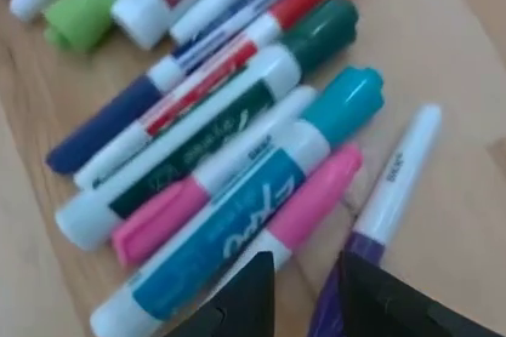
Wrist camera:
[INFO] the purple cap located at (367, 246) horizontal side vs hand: Right.
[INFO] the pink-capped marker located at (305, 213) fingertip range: 2 cm.
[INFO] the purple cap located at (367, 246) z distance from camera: 12 cm.
